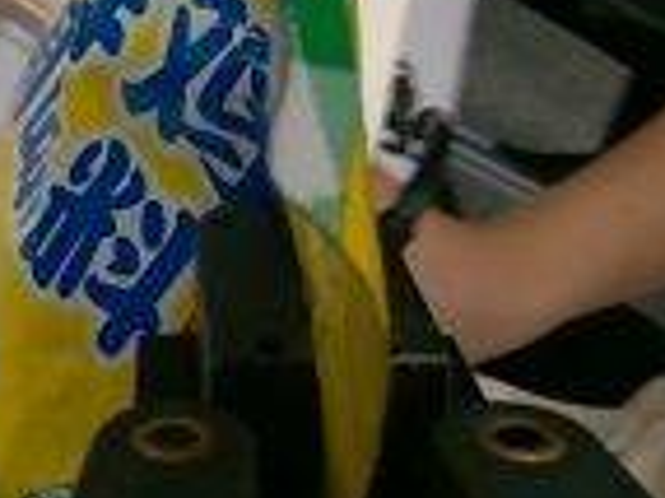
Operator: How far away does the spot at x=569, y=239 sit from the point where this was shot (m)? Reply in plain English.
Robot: The spot at x=569, y=239 lies at roughly 0.381 m from the camera.
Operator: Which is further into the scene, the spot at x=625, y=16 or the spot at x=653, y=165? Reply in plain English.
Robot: Of the two, the spot at x=625, y=16 and the spot at x=653, y=165, the farther is the spot at x=625, y=16.
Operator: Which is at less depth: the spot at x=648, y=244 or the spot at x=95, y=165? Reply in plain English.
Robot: Between the spot at x=648, y=244 and the spot at x=95, y=165, the one closer to the camera is the spot at x=95, y=165.
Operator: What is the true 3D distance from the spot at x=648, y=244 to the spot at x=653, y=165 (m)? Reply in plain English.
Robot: The actual distance between the spot at x=648, y=244 and the spot at x=653, y=165 is close to 0.031 m.
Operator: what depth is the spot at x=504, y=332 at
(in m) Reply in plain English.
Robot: As far as I can tell, the spot at x=504, y=332 is 0.363 m from the camera.
